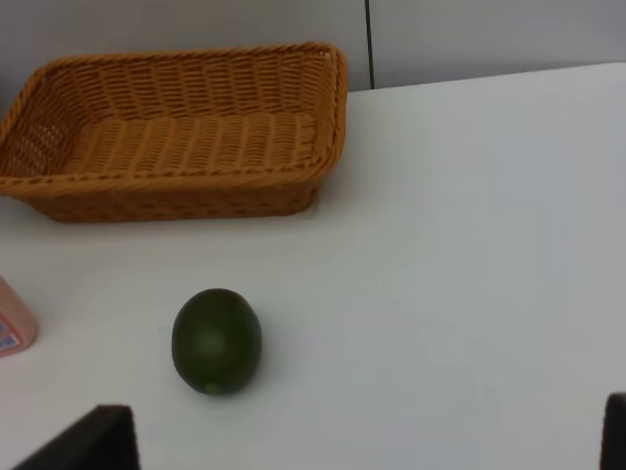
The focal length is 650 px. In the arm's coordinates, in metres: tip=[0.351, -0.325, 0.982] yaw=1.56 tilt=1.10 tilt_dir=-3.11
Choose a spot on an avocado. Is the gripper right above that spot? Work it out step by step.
Avocado: pixel (218, 339)
Going straight down, the gripper lands: below the image
Gap right in the image ≈ -0.101 m
Gap up in the image ≈ 0.176 m
Image right, in the arm's axes = (cos(yaw), sin(yaw)) = (cos(1.56), sin(1.56)) = (0.011, 1.000)
Image up, in the arm's axes = (-sin(yaw), cos(yaw)) = (-1.000, 0.011)
Move = gap right × image right + gap up × image up = -0.101 × (0.011, 1.000) + 0.176 × (-1.000, 0.011) = (-0.177, -0.099) m
Target = tip + move = (0.351, -0.325) + (-0.177, -0.099) = (0.174, -0.424) m
Length of the move = √((-0.177)² + (-0.099)²) = 0.203 m
Lined up (within 0.02 m)? 0.203 ≥ 0.02, so no
